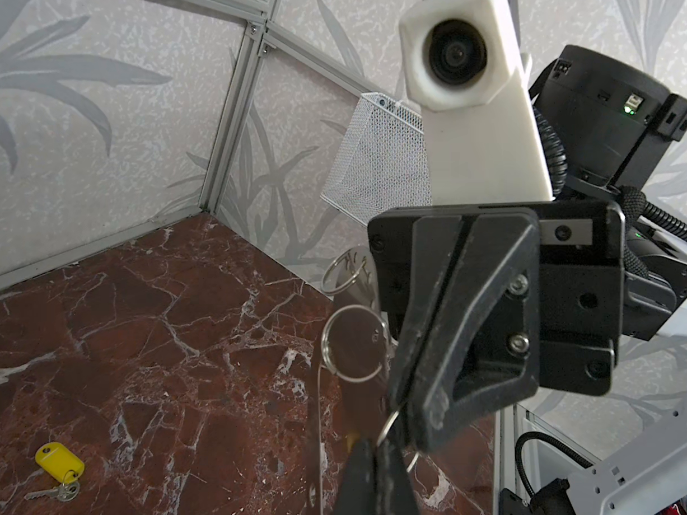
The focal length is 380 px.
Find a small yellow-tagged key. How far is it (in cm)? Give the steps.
Pixel: (55, 459)
Edge pixels: (41, 446), (78, 478)
Span in pixels = √((78 − 41)² + (478 − 446)²) = 49 px
Real span ≈ 5.0 cm
Depth = focal length × real span ÷ span in pixels = 380 × 5.0 ÷ 49 = 38.8 cm
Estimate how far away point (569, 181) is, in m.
0.198
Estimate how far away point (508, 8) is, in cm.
11.9
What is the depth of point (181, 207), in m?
0.780
